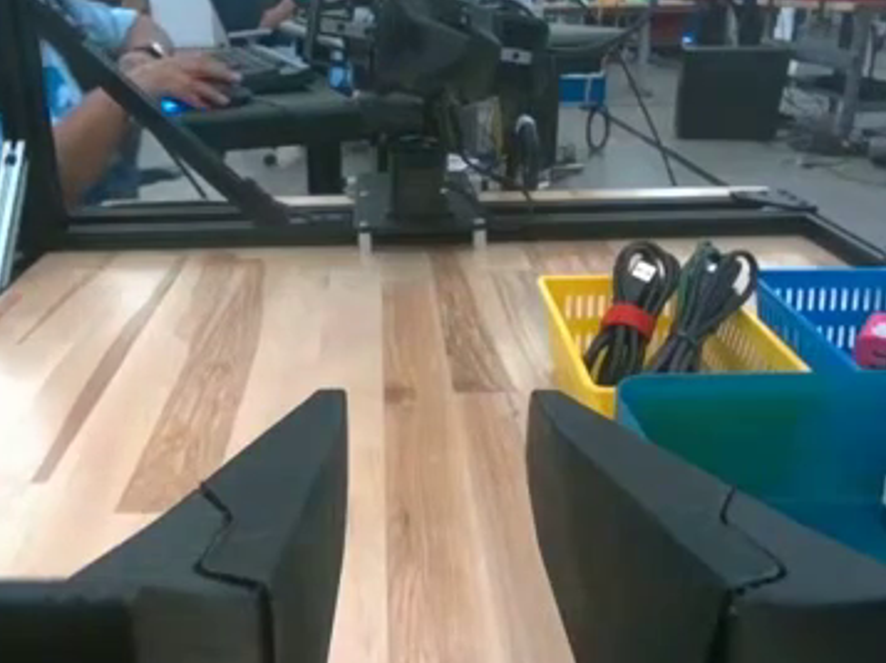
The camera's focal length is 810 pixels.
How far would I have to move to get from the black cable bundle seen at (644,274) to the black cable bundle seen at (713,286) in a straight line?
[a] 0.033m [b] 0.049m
[b] 0.049m

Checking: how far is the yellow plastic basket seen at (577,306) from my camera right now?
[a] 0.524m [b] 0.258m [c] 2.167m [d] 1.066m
[a] 0.524m

